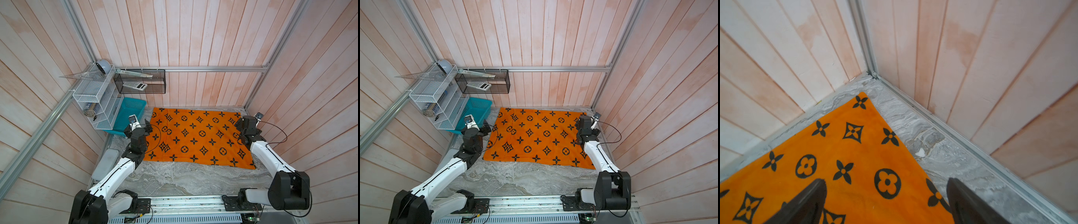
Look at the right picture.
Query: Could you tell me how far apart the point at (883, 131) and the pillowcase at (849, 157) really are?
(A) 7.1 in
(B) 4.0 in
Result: (B) 4.0 in
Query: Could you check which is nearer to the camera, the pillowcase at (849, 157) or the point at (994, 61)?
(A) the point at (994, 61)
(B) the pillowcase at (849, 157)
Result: (A) the point at (994, 61)
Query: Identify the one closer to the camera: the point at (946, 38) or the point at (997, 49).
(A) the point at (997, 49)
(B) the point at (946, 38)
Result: (A) the point at (997, 49)
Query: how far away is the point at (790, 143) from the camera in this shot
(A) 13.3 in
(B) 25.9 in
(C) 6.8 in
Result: (A) 13.3 in
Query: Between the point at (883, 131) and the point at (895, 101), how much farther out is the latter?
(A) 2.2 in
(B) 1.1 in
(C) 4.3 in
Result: (A) 2.2 in
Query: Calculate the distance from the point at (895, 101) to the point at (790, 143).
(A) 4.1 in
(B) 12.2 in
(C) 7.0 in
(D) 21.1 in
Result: (B) 12.2 in
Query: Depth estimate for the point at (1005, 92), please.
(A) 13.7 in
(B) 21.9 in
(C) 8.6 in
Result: (C) 8.6 in
